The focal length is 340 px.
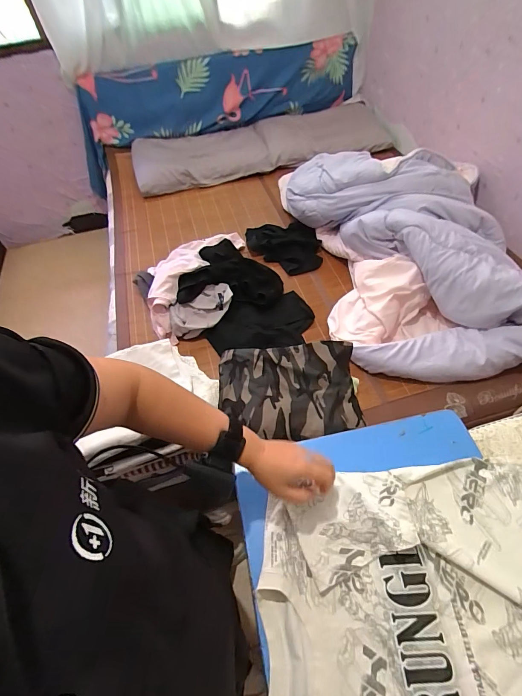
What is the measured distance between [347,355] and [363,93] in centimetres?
203.9

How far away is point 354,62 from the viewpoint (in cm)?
193.1

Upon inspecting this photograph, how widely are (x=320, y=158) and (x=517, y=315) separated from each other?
102.6 centimetres

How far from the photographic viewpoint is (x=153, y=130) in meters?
1.915

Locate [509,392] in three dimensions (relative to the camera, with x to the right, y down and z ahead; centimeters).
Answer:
(71.6, 12.8, 98.3)

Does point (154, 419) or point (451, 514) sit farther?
point (451, 514)

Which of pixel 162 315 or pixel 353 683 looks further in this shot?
pixel 162 315

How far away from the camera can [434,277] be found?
3.361 ft

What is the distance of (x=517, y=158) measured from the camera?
126.0 cm

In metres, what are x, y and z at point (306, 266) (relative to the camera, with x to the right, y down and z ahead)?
(0.185, -0.329, 1.375)

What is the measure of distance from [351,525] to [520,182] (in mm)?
1471

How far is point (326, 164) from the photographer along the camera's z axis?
1426 millimetres

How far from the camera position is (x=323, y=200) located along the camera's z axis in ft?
4.307

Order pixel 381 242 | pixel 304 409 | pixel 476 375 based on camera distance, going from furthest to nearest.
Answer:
pixel 381 242
pixel 476 375
pixel 304 409

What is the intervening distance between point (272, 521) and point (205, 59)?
219.2cm

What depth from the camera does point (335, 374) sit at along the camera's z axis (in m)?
0.835

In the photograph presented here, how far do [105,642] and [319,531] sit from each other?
389 mm

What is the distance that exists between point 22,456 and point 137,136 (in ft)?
7.279

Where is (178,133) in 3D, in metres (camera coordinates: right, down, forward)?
(-0.482, -1.248, 1.983)

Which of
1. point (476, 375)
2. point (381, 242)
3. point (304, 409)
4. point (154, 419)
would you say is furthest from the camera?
point (381, 242)

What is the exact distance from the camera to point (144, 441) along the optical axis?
69.4cm

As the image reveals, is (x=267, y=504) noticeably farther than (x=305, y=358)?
No

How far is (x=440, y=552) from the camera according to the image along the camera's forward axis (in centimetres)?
47.1
